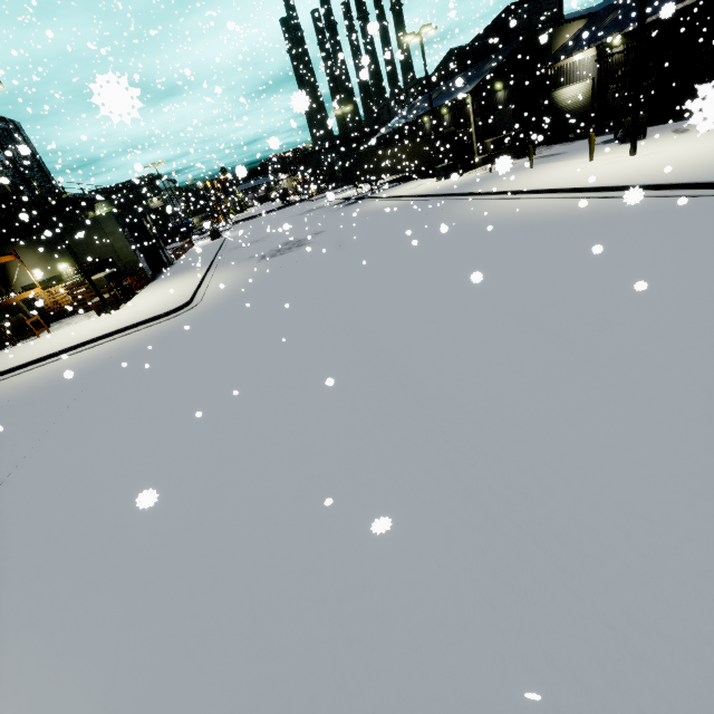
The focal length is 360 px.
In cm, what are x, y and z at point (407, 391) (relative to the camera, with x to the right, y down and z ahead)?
(79, 53, 558)

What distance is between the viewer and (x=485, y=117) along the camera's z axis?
1409 inches

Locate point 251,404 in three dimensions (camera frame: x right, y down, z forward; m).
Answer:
(-1.96, 0.88, 6.65)

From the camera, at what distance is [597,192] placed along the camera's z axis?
492 inches

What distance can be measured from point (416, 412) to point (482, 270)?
5.71 m

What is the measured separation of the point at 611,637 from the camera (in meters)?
2.43

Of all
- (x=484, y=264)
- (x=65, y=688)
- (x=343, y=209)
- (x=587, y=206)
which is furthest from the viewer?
(x=343, y=209)

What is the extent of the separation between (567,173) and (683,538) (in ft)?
58.7

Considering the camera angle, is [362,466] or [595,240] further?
[595,240]

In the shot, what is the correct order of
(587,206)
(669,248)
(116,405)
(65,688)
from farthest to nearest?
(587,206) > (116,405) > (669,248) > (65,688)

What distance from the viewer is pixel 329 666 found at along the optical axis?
9.01ft

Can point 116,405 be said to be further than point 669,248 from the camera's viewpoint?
Yes

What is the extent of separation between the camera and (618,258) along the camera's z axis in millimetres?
7578

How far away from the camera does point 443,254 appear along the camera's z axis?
1151 centimetres

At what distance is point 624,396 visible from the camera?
4.22m

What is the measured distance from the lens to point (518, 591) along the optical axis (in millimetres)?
2818

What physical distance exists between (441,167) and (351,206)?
930 centimetres

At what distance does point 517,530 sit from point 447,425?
1.58m

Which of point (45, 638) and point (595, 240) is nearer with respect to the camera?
point (45, 638)

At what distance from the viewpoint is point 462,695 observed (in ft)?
7.85

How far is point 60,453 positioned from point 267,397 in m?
4.42

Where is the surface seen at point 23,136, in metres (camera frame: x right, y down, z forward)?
(-30.29, -20.04, 32.47)

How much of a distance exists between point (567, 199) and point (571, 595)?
14.4 m
